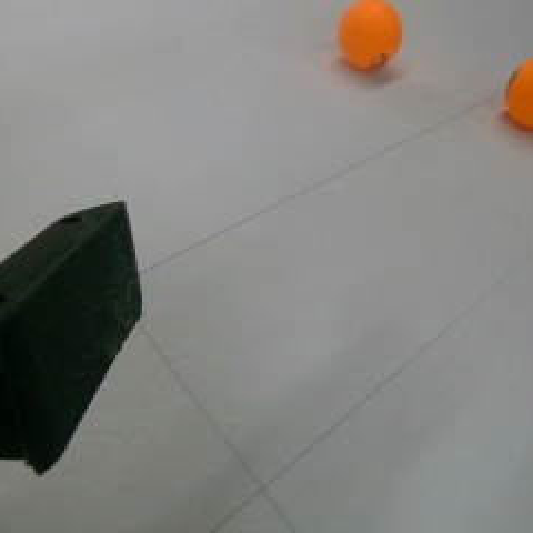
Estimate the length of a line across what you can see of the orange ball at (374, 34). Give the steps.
Physical size: about 3.6 cm
Edge pixels: (340, 34), (400, 34)
Apparent size = 400 - 340 = 60 px
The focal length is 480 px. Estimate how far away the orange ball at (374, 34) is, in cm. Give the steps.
Depth = focal length * physical size / apparent size = 480 * 3.6 / 60 = 28.8 cm
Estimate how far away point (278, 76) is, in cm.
29.1
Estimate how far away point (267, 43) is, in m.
0.32
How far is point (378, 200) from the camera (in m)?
0.23
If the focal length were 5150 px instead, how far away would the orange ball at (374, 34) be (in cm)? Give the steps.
Depth = focal length * physical size / apparent size = 5150 * 3.6 / 60 = 309.0 cm
